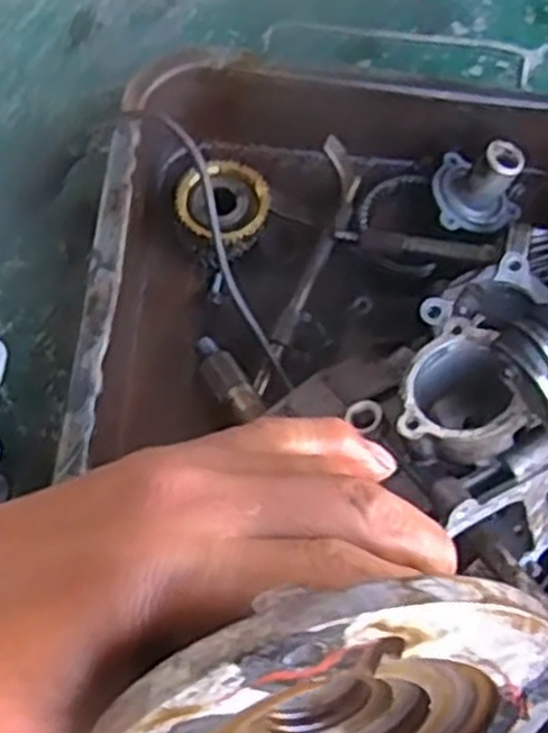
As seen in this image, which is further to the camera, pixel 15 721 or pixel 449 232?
pixel 449 232

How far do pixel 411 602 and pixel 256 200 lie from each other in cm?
61.8

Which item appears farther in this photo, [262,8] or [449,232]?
[262,8]

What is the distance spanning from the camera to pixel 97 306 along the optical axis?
2.167 ft

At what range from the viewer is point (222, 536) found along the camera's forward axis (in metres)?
0.19

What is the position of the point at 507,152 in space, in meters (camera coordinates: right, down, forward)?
(0.191, -0.174, 0.768)

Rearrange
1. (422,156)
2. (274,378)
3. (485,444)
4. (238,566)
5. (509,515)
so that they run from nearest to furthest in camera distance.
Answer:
(238,566) → (485,444) → (509,515) → (274,378) → (422,156)

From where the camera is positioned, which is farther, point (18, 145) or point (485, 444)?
point (18, 145)

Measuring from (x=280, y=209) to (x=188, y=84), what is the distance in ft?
0.46

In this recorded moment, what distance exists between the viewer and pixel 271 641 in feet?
0.52

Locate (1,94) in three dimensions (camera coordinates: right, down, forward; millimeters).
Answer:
(-255, -251, 844)

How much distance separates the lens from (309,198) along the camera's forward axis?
823mm

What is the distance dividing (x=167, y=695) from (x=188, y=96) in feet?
2.15

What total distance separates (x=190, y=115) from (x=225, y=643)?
66.1 centimetres

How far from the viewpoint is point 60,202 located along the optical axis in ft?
2.56

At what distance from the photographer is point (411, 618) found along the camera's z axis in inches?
6.54

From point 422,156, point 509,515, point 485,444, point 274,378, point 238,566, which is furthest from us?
point 422,156

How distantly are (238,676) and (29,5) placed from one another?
33.83 inches

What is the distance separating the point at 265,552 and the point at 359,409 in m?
0.39

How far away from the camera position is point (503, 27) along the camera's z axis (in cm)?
90.5

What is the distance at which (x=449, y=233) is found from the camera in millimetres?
781

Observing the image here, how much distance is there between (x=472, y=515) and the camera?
1.695ft

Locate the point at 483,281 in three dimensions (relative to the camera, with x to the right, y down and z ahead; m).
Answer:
(0.152, -0.060, 0.667)
